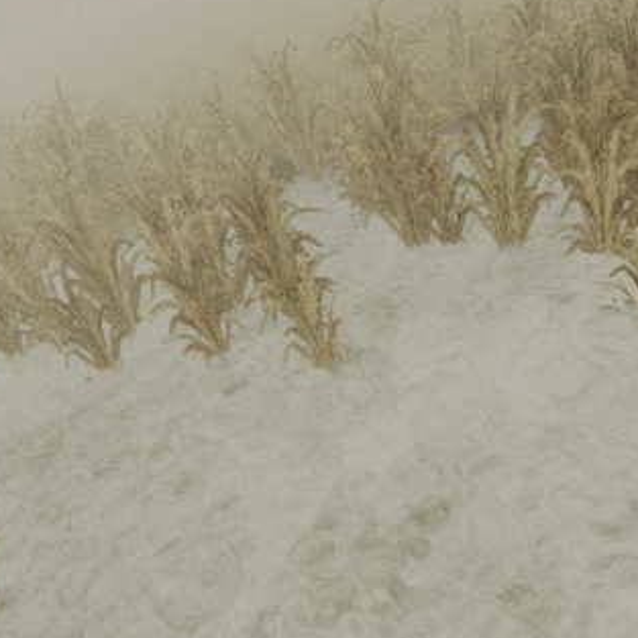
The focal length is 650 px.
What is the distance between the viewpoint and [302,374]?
19.5 ft

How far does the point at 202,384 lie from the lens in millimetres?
6209

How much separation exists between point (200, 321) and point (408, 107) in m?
2.51

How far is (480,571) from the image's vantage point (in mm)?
4242

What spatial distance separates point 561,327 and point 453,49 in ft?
14.8

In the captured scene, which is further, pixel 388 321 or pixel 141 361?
pixel 141 361

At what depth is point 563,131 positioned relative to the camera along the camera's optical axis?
571 cm

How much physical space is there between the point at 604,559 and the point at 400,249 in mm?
3607

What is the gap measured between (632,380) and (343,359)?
2.29 metres

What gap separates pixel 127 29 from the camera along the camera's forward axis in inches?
1000

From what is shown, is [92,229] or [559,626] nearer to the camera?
[559,626]

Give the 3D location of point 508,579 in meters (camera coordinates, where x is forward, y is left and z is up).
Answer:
(4.16, -1.11, -1.50)

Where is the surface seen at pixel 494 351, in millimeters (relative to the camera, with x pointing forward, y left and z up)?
(5485, -1428, -224)

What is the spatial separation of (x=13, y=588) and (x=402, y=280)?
13.6 feet

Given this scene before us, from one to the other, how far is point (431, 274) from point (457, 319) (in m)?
0.73

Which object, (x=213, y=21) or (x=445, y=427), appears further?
(x=213, y=21)

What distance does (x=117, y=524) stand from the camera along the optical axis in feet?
17.3

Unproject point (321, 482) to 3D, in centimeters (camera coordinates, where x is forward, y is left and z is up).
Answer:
(503, 0, -116)

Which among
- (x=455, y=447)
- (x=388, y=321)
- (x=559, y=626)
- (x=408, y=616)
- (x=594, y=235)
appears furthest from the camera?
(x=388, y=321)

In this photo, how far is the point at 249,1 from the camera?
20.2 metres

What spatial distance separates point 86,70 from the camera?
20.3m

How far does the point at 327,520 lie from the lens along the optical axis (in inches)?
188

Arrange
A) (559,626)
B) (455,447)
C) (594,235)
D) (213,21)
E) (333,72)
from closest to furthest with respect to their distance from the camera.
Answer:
(559,626)
(455,447)
(594,235)
(333,72)
(213,21)
